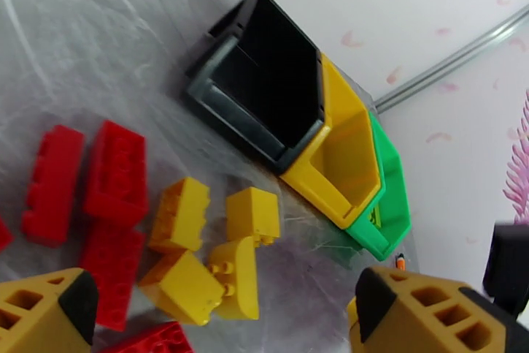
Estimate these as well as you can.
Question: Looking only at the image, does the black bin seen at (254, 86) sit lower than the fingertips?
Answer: No.

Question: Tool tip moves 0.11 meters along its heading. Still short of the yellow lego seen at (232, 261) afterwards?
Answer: no

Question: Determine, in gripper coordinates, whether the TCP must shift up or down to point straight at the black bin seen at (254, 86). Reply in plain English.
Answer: For pointing at the black bin seen at (254, 86), the required vertical shift in the tool frame is down.

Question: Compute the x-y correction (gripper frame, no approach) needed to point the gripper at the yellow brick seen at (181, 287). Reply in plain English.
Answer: Aligning the claw with the yellow brick seen at (181, 287) in the gripper's frame takes 2.9 centimeters to the left and 6.7 centimeters down.

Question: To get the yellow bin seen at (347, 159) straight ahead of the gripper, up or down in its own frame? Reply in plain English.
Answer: In gripper coordinates, pointing straight at the yellow bin seen at (347, 159) requires the gripper to move down.

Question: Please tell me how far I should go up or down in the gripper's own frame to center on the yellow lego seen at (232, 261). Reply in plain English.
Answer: For the arm to point straight at the yellow lego seen at (232, 261), its up/down shift in the gripper's frame is 8.3 centimeters down.

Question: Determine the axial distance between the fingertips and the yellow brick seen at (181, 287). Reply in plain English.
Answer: Ignoring sideways offset, the yellow brick seen at (181, 287) is ahead of the fingertips along the approach axis by 4.6 centimeters.

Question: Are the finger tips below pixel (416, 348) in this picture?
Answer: No.

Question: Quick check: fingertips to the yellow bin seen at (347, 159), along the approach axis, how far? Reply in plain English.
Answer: The forward offset of the yellow bin seen at (347, 159) from the gripper's fingertips along the tool axis is 26.7 centimeters.

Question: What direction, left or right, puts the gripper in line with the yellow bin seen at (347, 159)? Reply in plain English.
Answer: To bring the tool in line with the yellow bin seen at (347, 159), nudge it right.

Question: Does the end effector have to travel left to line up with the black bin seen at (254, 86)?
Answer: no

